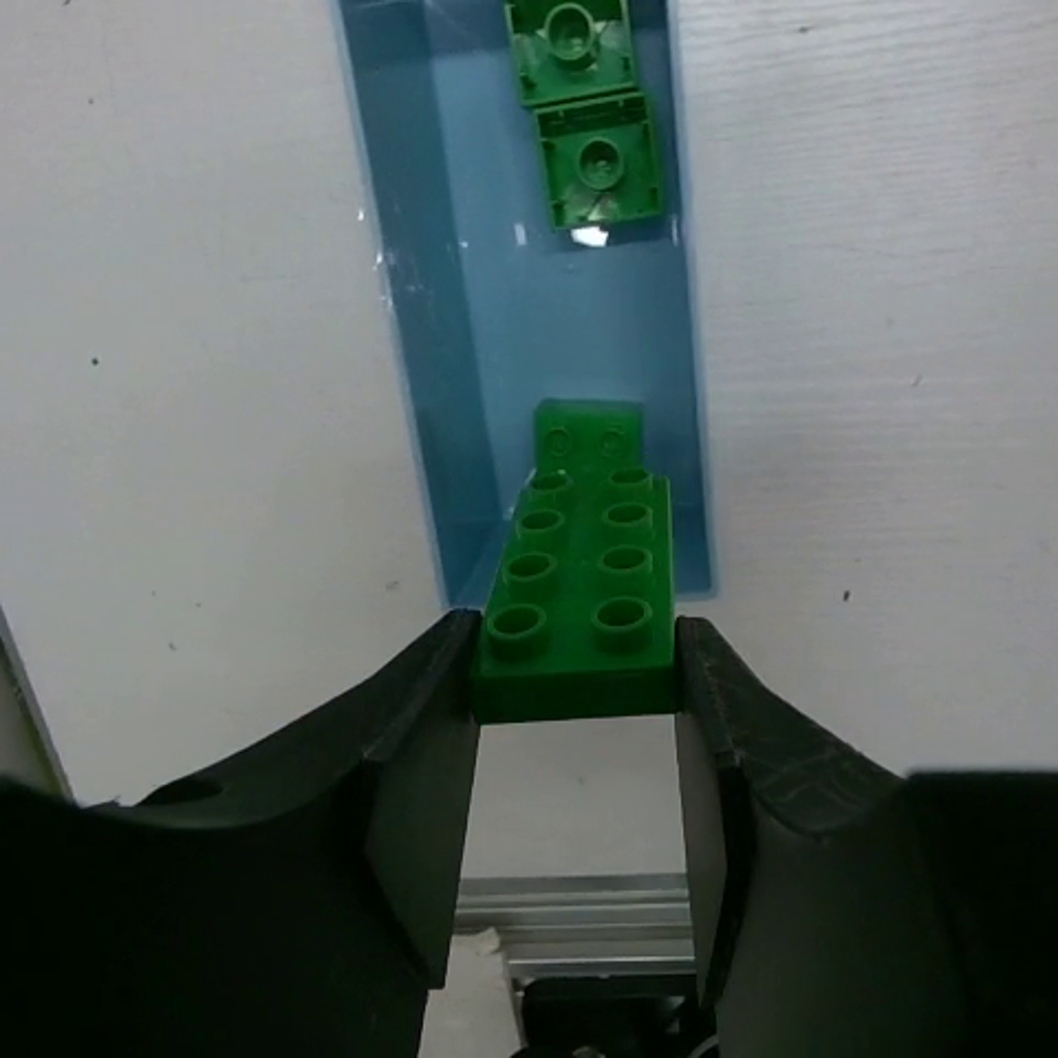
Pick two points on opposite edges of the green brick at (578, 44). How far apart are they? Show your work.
Real span ~ 3.2 cm
Edges: (515, 55), (632, 35)
Span in the image = sqrt((632 - 515)**2 + (55 - 35)**2) = 119 px
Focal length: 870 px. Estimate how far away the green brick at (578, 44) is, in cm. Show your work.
Depth = focal length * real span / span in the image = 870 * 3.2 / 119 = 23.4 cm
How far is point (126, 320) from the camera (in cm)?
28.4
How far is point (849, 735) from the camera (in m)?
0.32
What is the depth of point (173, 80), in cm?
25.6
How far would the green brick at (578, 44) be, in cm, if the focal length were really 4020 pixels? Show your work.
Depth = focal length * real span / span in the image = 4020 * 3.2 / 119 = 108.1 cm
